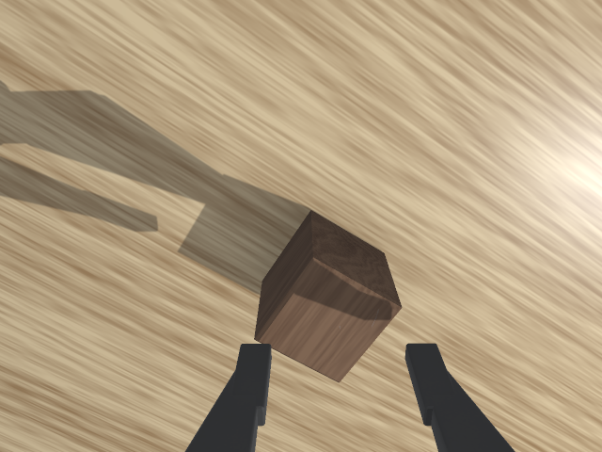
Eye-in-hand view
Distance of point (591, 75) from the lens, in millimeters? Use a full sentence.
The estimated depth of point (591, 75) from the camera is 197 millimeters.

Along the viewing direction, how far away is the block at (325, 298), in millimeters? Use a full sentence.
The depth of the block at (325, 298) is 183 millimeters.

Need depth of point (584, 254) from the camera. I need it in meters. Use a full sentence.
The range from the camera to point (584, 254) is 0.228 meters.

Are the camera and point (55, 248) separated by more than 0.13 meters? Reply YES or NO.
YES

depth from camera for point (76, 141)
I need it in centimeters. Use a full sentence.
Point (76, 141) is at a depth of 20.8 centimeters.

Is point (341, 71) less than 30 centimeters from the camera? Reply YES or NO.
YES

